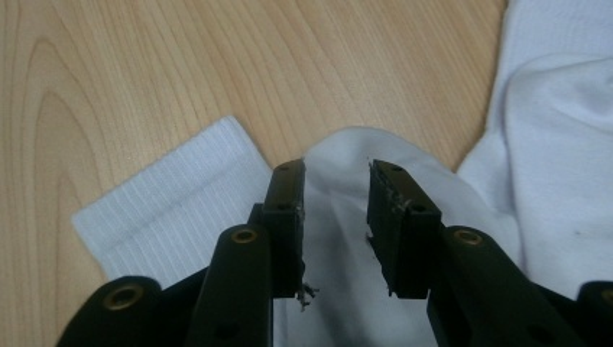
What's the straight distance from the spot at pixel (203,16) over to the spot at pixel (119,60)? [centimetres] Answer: around 4.4 cm
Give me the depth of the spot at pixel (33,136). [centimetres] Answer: around 13.0 cm
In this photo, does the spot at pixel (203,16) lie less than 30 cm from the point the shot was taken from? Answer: yes
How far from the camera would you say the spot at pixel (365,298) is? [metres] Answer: around 0.112 m
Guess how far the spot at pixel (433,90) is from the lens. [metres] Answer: around 0.151 m
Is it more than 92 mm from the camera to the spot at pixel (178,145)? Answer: yes
